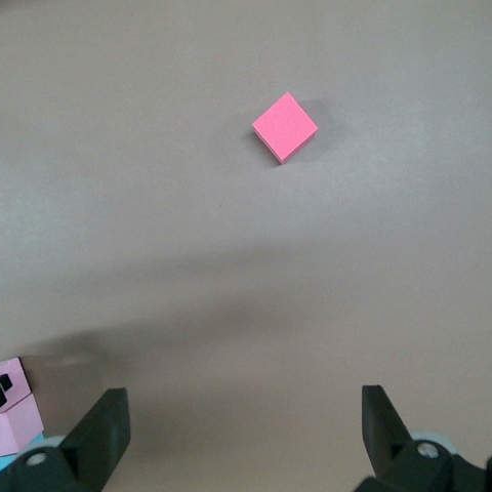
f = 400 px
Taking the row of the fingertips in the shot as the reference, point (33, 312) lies above it.
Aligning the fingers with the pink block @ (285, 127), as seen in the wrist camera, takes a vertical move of 169 millimeters up.
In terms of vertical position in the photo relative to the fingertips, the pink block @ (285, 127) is further up.
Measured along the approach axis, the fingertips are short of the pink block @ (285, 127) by 347 millimeters.
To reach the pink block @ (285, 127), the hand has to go right.
